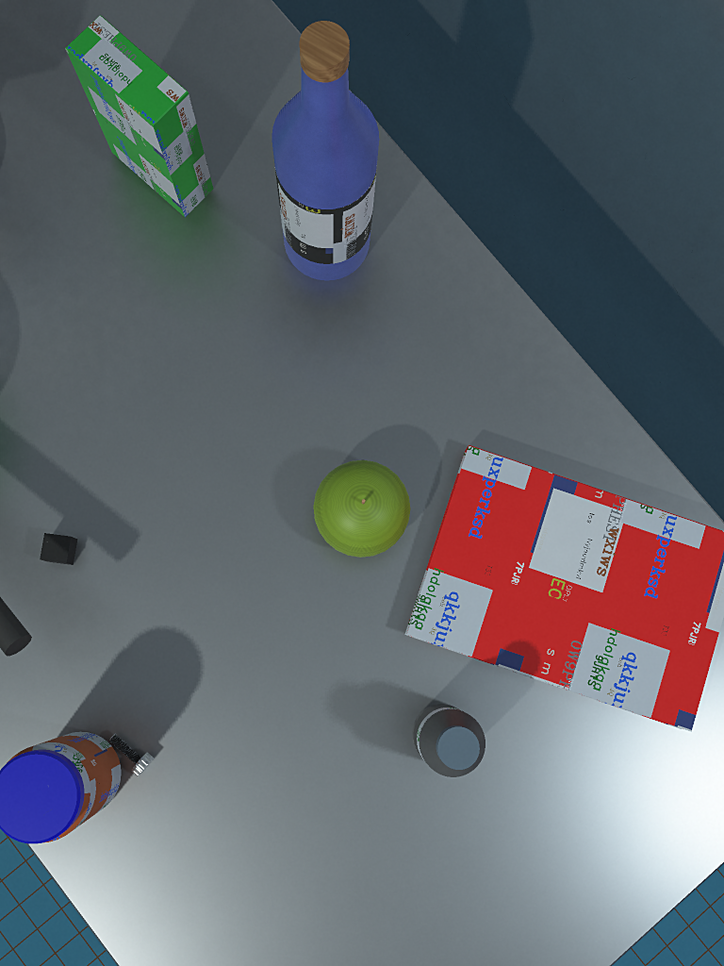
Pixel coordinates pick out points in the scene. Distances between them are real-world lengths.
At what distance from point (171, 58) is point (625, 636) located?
649 millimetres

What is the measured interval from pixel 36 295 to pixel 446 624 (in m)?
0.453

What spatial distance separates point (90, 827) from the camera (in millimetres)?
828

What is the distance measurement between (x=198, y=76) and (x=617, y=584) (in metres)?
0.583

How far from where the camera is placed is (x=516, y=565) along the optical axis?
2.774ft

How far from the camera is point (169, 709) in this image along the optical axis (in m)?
0.844

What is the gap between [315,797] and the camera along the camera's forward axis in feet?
2.744

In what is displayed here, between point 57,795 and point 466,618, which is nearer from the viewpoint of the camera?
point 57,795

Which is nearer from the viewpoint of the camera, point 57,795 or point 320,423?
point 57,795

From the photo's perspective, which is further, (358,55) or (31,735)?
(358,55)

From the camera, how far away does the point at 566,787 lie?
84.3 cm

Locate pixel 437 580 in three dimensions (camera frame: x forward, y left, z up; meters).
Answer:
(0.842, -0.062, -0.080)

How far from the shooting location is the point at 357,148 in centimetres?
70.4

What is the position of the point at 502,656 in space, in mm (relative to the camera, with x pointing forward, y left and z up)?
(834, -114, -141)

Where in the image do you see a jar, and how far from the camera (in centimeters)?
(57, 787), 70.5 centimeters

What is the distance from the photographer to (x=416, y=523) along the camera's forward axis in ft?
2.866

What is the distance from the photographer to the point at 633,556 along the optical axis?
2.787ft

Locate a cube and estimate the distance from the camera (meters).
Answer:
[58,549], 0.839 meters

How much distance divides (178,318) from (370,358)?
170 mm
